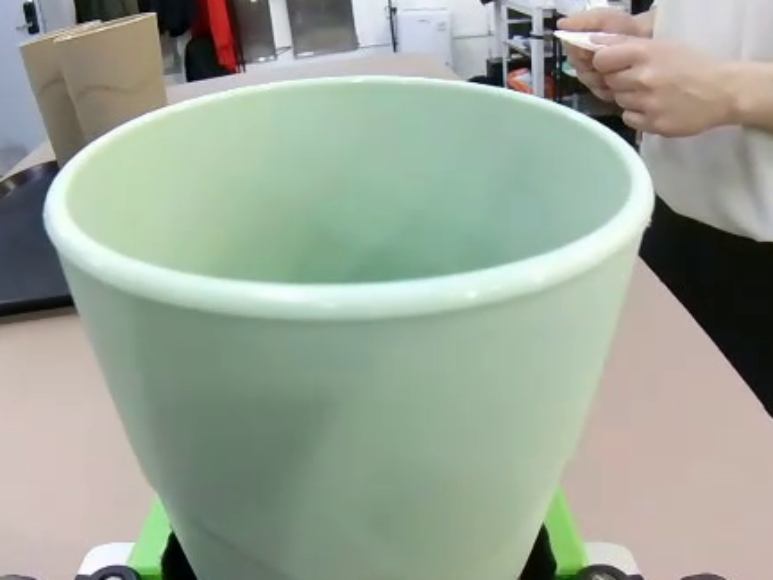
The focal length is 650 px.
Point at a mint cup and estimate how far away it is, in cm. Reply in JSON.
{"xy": [303, 337], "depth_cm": 5.9}
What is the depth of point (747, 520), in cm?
20.0
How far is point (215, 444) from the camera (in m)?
0.069
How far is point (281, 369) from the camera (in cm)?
6.1
